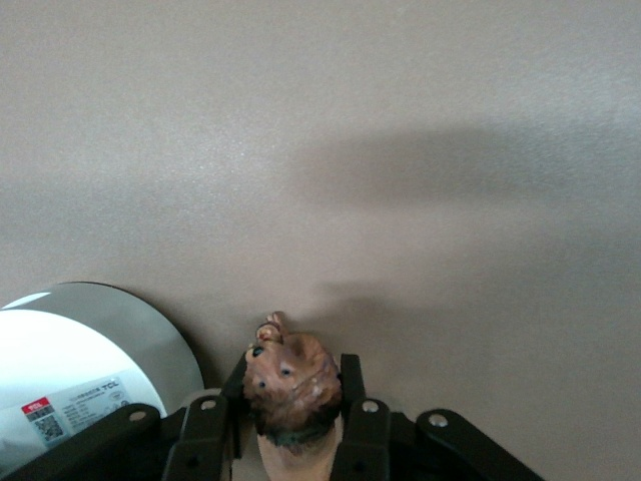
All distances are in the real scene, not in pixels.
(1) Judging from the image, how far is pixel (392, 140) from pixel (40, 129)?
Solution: 15.8cm
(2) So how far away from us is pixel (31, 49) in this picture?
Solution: 16.8cm
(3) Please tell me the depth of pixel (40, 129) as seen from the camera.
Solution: 17.4cm
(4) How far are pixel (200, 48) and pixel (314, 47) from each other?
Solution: 4.8cm
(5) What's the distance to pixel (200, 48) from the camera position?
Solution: 16.3cm
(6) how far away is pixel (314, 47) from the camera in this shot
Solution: 15.9cm
